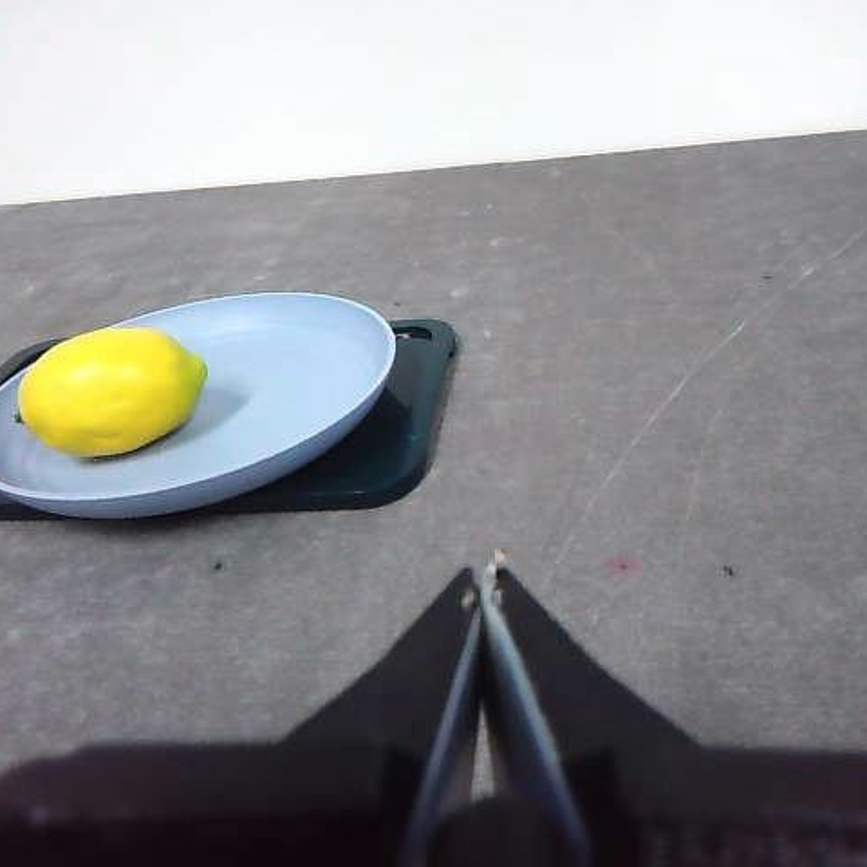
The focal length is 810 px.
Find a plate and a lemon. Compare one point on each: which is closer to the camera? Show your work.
Plate: pixel (298, 362), depth ~ 43.7 cm
Lemon: pixel (111, 389), depth ~ 35.4 cm
Comparison: 35.4 < 43.7
Closer: lemon
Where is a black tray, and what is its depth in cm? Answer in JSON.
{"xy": [380, 461], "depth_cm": 36.3}
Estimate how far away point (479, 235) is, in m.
0.603
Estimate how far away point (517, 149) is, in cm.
74.5
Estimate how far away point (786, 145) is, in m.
0.699
